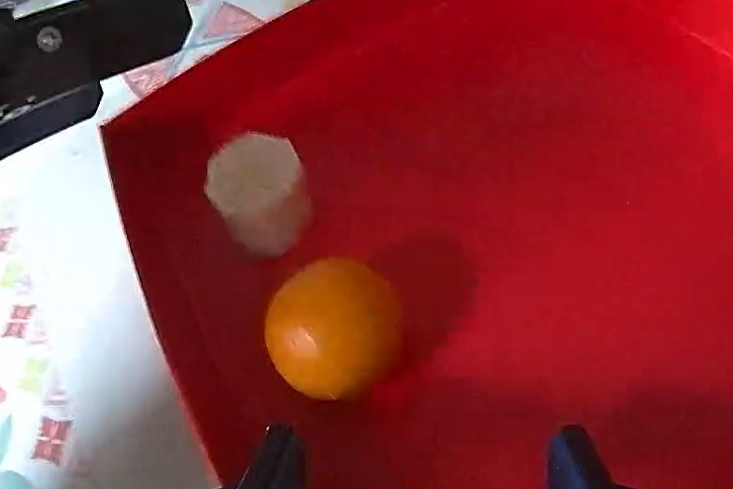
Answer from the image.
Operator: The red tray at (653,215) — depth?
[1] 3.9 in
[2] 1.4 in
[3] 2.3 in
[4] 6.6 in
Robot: 4
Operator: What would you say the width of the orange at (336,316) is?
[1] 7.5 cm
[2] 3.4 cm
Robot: 2
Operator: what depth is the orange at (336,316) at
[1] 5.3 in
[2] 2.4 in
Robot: 1
